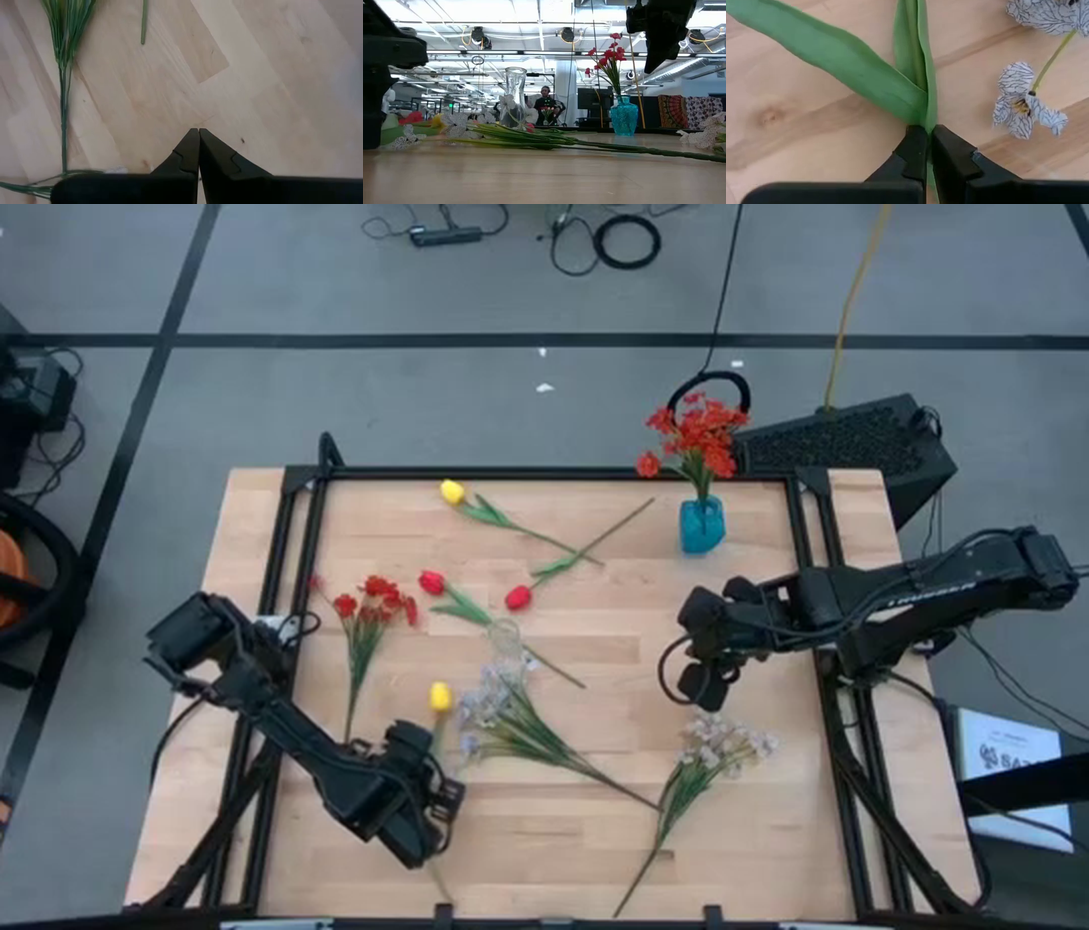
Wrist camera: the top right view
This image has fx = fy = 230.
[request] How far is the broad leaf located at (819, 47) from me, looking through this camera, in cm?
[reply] Somewhere near 10.1 cm.
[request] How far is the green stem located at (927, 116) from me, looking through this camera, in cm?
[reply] Somewhere near 10.2 cm.
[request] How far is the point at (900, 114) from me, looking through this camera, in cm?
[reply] Somewhere near 10.4 cm.
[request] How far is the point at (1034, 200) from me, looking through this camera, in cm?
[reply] Somewhere near 3.6 cm.
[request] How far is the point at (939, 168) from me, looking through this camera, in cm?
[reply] Somewhere near 8.1 cm.
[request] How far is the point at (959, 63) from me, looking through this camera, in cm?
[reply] Somewhere near 11.0 cm.
